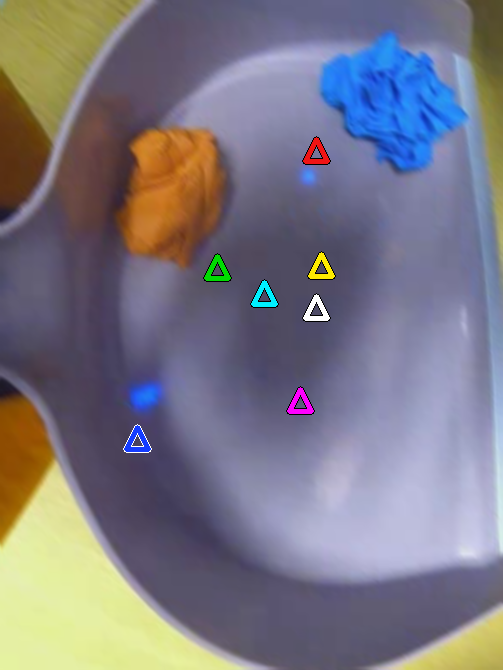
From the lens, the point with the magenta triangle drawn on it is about 0.176 m away.
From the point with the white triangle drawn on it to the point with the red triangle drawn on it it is 0.054 m.
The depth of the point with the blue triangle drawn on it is 0.161 m.
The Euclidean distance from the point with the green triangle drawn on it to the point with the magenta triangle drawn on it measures 0.052 m.
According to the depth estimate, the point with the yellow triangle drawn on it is 0.179 m from the camera.
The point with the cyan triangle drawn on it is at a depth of 0.177 m.
